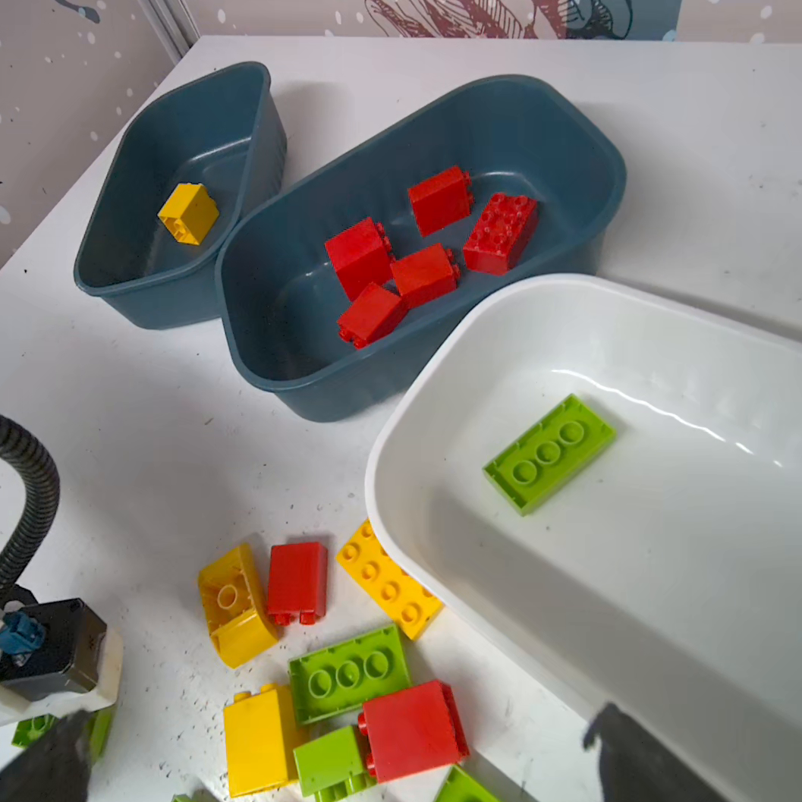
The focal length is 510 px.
Operator: Which edge of the image, left or right, should be trimmed inward to remove the green lego located at (x=557, y=447) while keeping the red plastic brick located at (x=410, y=725)?
Robot: right
Operator: Which way should a wrist camera swing, left or right, to re-center its view from the green lego located at (x=557, y=447) to the red plastic brick located at (x=410, y=725)?
Robot: left
